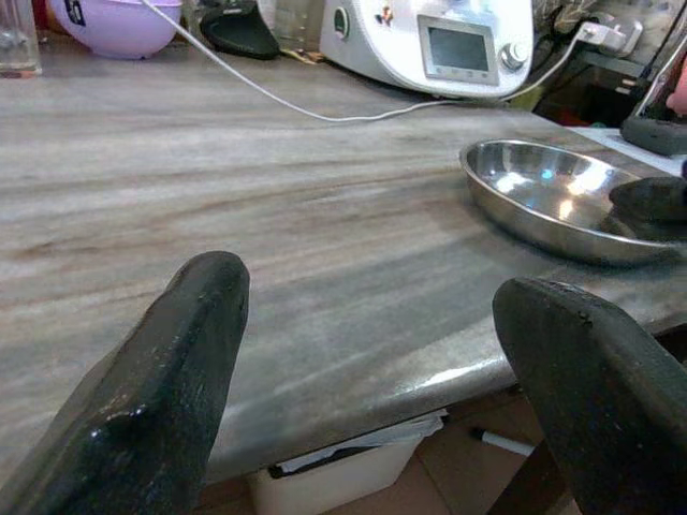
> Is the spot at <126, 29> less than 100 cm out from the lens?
Yes.
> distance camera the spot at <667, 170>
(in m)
0.502 m.
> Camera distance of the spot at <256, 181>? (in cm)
28.8 cm.
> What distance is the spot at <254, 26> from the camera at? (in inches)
24.4 in.
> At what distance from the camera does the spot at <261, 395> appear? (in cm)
15.1 cm.
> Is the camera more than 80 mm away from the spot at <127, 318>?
Yes.
